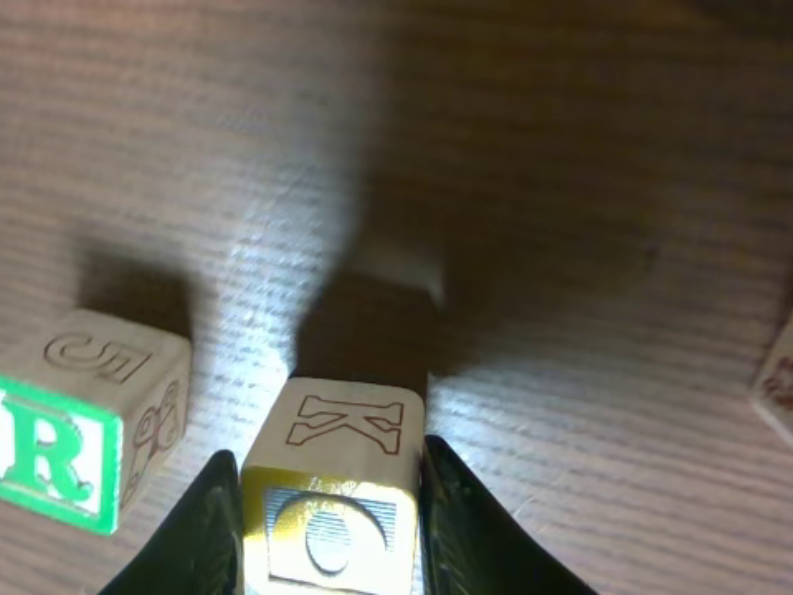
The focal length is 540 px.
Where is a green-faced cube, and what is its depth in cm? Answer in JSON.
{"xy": [81, 394], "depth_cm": 9.5}
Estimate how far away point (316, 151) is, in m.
0.100
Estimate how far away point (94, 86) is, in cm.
10.5
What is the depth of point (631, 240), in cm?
9.3
